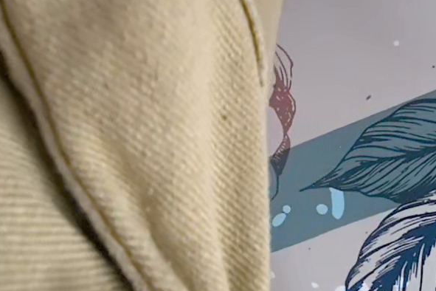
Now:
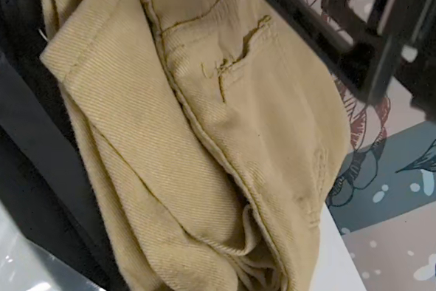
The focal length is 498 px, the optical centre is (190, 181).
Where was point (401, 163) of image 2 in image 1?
[307, 180]
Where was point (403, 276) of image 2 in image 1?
out of view
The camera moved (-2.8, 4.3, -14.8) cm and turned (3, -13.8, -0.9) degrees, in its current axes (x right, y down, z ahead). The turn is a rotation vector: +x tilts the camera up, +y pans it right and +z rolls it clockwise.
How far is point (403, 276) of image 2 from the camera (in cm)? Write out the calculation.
Match in image 1: out of view, so can't triangulate
Estimated depth ≈ 60.1 cm
